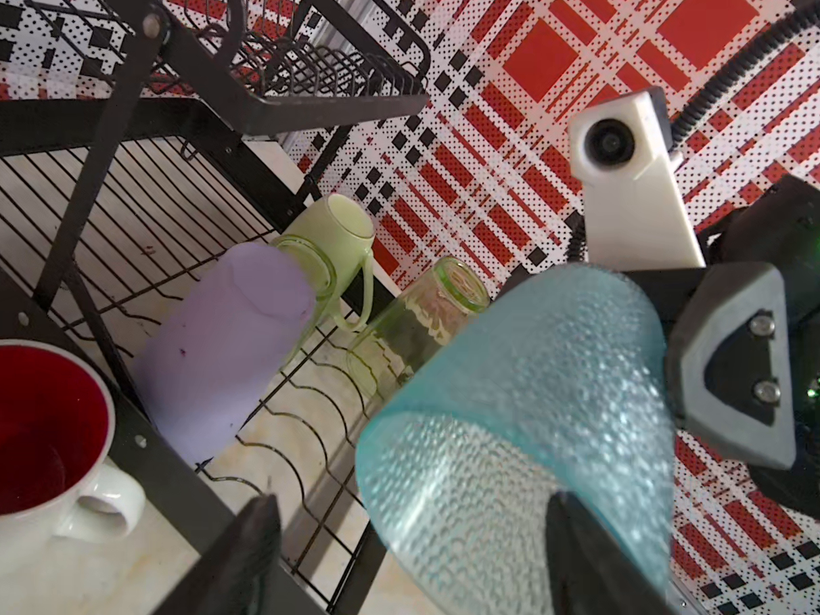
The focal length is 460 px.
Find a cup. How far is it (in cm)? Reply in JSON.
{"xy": [333, 223], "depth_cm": 41.5}
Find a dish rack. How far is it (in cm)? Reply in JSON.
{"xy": [21, 209], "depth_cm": 35.6}
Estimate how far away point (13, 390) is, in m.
0.244
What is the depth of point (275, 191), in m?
0.519
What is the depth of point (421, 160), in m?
0.690
